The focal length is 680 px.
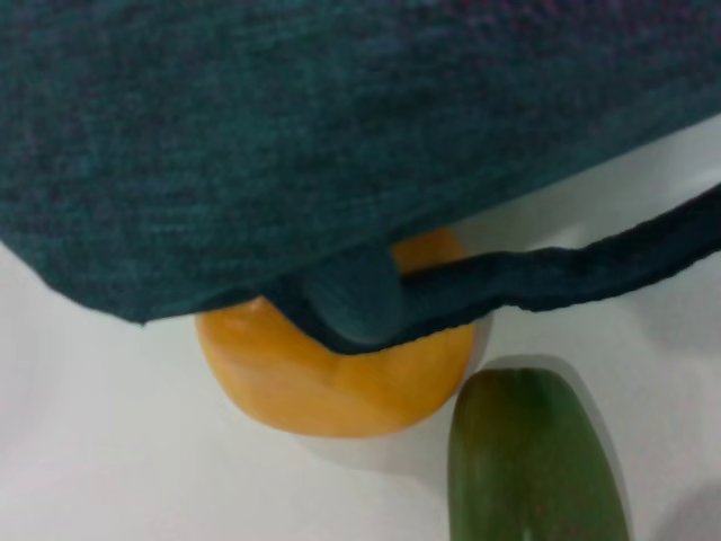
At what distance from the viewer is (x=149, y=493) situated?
0.24 metres

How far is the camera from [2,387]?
0.26m

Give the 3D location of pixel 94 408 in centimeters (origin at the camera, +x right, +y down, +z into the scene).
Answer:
(-9.8, 4.9, 24.7)

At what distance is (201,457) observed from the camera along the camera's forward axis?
23.6 centimetres

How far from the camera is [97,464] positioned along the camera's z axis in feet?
0.81

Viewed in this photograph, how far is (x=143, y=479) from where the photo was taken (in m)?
0.24

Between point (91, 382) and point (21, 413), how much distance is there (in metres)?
0.03

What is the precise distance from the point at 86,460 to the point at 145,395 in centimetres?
3.4

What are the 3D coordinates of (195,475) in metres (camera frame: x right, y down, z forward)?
(-0.060, 0.070, 0.237)

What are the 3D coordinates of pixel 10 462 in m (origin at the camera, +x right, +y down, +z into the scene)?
(-0.132, 0.070, 0.254)

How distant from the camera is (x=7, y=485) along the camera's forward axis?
0.25 m

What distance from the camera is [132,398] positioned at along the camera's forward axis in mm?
243

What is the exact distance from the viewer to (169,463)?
0.785 ft

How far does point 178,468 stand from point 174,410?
0.02 meters

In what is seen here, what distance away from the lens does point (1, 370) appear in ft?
0.84
